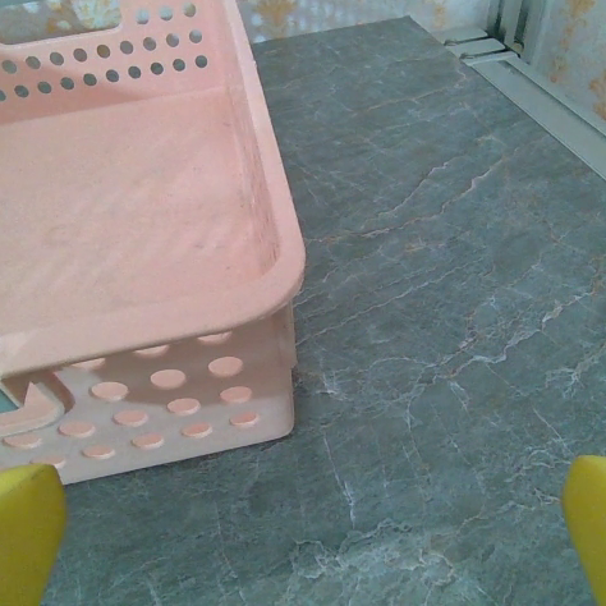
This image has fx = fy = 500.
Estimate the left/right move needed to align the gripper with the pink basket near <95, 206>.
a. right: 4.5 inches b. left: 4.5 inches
b

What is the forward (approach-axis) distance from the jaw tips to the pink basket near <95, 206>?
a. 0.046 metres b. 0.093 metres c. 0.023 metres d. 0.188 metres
d

